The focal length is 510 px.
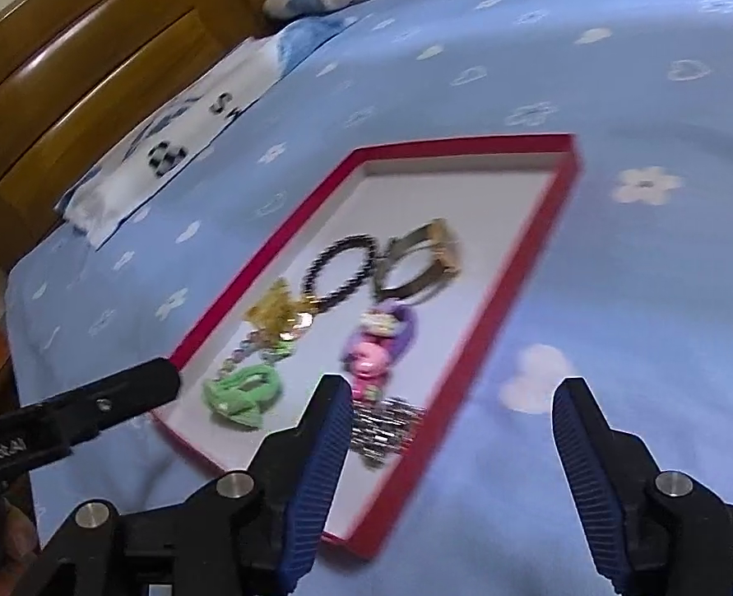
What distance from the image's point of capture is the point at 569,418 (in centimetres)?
10.4

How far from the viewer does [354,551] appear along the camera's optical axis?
0.637ft

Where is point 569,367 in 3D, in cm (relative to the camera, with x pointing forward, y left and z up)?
(22.4, -9.5, -3.4)

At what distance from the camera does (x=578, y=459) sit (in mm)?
95

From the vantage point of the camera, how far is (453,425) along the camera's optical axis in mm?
235

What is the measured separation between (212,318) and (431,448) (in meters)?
0.214

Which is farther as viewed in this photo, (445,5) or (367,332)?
(445,5)

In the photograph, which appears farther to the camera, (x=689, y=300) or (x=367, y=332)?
(x=367, y=332)

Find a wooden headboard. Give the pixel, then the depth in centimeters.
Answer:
(107, 21), 103.8 centimeters

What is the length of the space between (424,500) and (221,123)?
33.58 inches

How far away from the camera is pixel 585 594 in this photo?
5.85 inches

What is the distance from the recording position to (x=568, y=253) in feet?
0.901

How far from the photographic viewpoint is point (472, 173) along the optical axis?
1.235 ft

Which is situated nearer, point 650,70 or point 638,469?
point 638,469

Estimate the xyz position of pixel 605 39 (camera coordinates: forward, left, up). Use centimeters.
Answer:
(42.1, -23.5, 26.0)

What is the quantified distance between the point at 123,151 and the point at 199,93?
0.727 feet

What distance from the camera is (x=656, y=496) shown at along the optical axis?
0.225ft

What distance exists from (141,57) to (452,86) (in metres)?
0.990
